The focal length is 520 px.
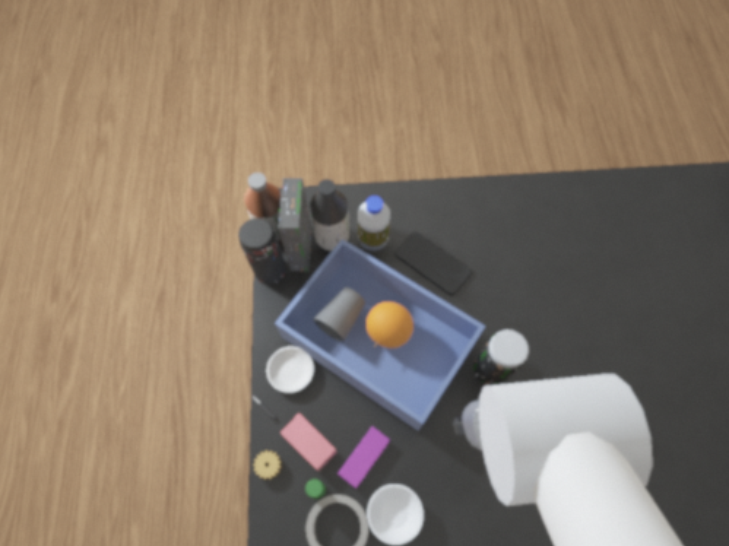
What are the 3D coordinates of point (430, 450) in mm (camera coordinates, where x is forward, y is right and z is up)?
(877, 111, -302)

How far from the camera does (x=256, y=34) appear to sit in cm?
258.9

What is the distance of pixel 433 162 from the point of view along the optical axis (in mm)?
2263

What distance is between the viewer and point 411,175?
7.333ft

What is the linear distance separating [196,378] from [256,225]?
115.9cm

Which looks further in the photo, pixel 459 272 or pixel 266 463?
pixel 459 272

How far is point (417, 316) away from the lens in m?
0.98

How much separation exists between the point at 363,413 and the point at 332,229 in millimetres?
333

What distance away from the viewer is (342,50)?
8.334 feet

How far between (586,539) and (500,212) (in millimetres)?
805

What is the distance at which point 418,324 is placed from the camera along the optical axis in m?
0.97

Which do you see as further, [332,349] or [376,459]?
[332,349]

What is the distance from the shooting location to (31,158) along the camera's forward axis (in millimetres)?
2282

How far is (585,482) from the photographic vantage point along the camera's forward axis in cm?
36.6

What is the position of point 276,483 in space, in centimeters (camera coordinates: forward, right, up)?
(85.4, -14.7, -35.4)

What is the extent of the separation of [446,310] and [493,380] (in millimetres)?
143
